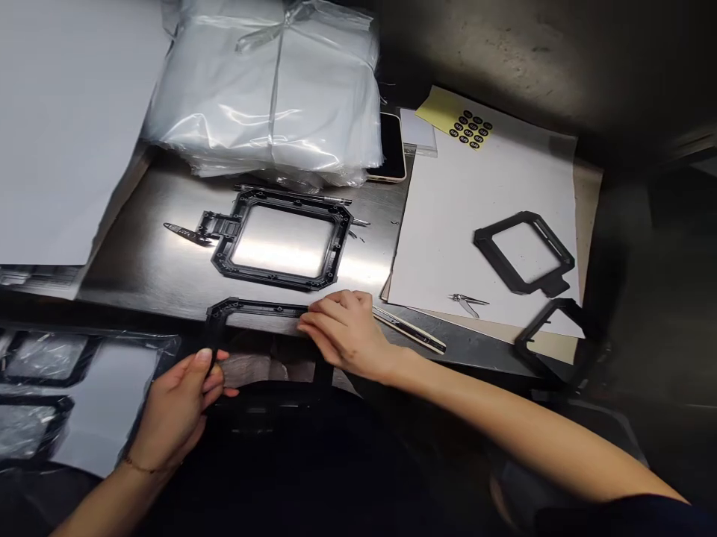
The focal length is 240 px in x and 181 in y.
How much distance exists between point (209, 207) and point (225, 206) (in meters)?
0.019

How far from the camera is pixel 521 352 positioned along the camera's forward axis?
0.374 m

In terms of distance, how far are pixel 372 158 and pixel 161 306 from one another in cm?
32.1

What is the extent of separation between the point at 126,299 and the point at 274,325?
0.513 feet

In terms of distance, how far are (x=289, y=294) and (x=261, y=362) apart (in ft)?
1.064

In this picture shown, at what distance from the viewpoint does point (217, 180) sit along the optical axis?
26.0 centimetres

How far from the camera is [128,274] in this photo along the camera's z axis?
0.213 meters

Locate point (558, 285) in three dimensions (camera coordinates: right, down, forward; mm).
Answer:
(290, 33, 407)

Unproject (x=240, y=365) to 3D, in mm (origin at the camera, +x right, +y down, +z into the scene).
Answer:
(-254, 280, 482)

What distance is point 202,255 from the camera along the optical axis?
24.2 centimetres

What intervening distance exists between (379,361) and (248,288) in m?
0.164

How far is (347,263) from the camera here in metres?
0.304

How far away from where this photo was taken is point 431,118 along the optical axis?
401mm

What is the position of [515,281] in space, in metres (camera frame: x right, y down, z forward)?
(0.220, 0.023, 0.383)

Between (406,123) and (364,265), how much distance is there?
0.316m

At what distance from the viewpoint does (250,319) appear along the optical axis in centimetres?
24.7

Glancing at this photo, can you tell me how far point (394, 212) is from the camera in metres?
0.342

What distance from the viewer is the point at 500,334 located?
367mm
